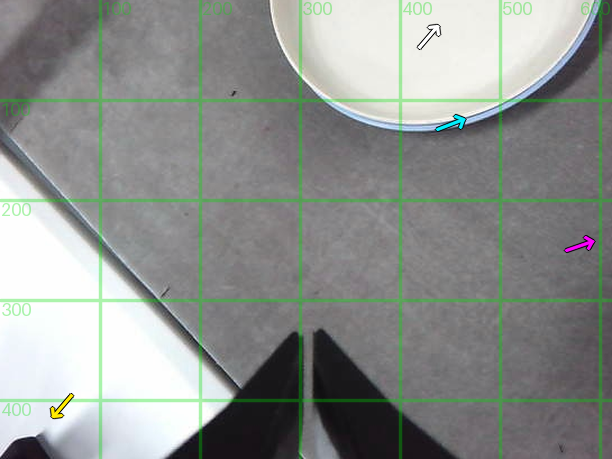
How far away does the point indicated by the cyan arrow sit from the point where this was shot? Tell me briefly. Approximately 0.306 metres.
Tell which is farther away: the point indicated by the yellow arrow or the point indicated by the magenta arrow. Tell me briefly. The point indicated by the yellow arrow sits farther back.
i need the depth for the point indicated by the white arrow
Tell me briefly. 0.338 metres from the camera.
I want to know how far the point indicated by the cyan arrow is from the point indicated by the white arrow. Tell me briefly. approx 0.076 metres
